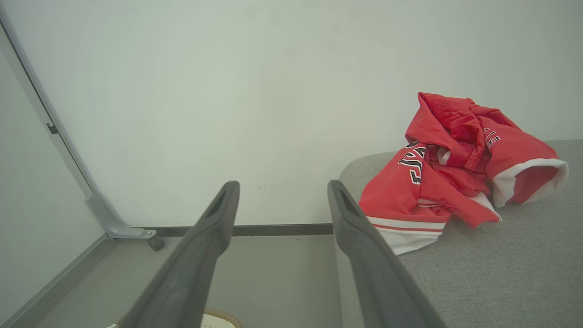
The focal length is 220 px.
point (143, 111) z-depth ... 26.0 inches
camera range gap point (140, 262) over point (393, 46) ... 12.0 inches
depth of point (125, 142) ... 28.5 inches
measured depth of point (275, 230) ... 32.6 inches
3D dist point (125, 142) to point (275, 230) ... 23.0 inches
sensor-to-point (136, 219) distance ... 35.2 inches
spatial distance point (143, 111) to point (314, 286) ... 28.3 inches
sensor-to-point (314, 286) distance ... 25.4 inches
